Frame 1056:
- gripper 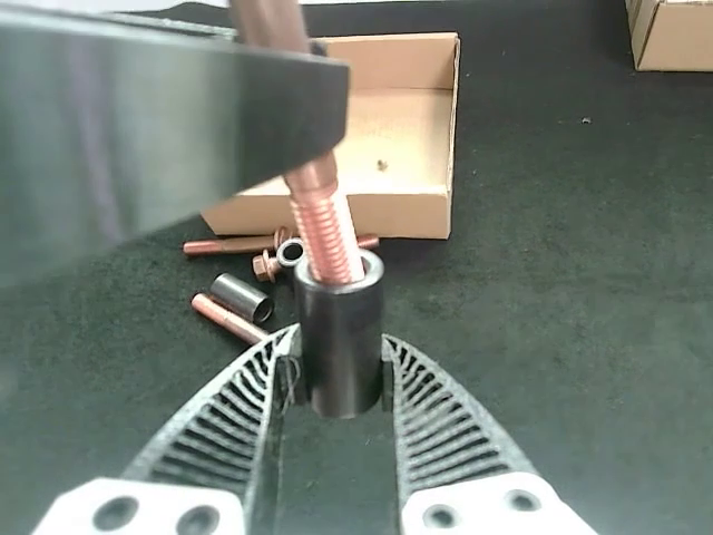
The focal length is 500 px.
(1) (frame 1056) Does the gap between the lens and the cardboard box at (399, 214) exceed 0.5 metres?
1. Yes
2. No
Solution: 2.
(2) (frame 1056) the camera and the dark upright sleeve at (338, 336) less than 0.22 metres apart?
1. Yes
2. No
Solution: 1.
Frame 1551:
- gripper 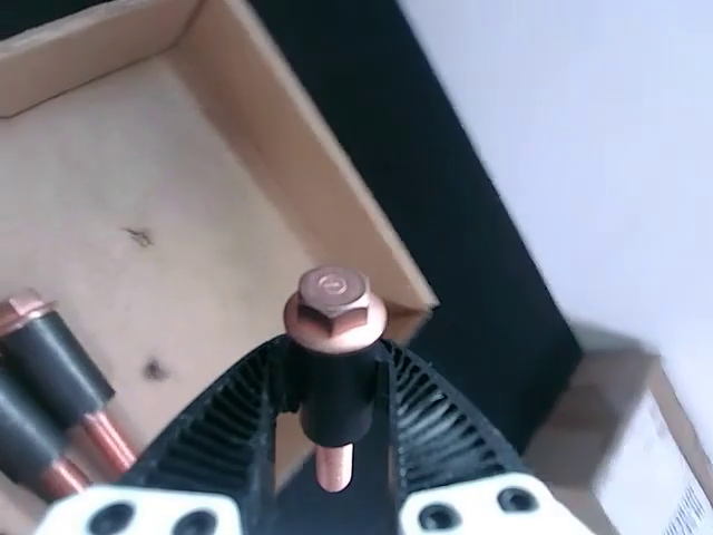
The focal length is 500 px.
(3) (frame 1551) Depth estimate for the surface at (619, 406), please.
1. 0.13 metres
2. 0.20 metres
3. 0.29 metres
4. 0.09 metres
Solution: 3.
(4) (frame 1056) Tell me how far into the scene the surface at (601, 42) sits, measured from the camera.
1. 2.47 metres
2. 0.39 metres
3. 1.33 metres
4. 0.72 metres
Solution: 2.
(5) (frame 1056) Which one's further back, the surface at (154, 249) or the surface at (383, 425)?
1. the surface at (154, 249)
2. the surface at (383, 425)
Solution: 1.
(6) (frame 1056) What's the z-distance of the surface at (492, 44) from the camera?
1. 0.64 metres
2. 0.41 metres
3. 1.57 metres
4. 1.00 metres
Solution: 2.
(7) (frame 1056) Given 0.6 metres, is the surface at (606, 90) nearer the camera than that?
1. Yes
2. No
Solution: 1.
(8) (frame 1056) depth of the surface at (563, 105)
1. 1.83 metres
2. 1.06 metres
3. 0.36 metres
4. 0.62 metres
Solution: 3.
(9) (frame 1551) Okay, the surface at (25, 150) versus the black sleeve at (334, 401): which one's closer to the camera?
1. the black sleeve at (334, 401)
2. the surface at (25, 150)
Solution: 1.
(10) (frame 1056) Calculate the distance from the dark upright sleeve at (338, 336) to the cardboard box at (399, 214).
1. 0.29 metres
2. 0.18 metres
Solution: 2.
